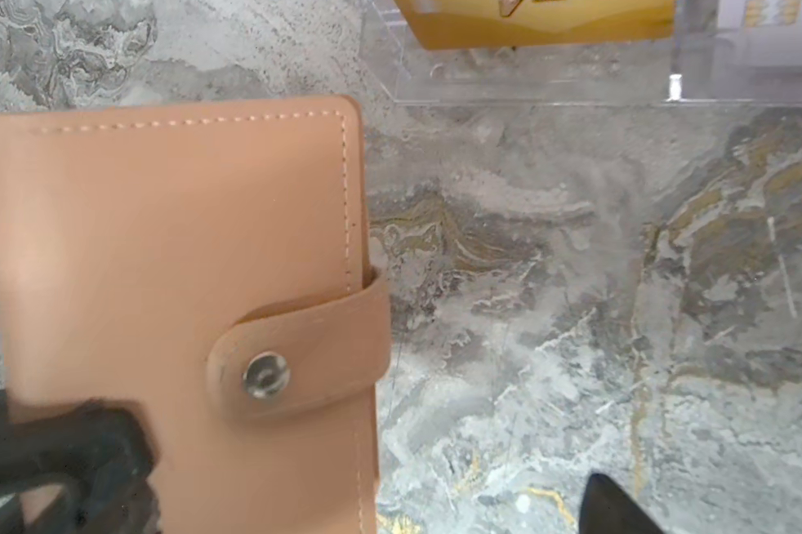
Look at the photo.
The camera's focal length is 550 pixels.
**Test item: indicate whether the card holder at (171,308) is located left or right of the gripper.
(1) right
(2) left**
(2)

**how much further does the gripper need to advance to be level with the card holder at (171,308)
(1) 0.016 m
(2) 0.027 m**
(2)

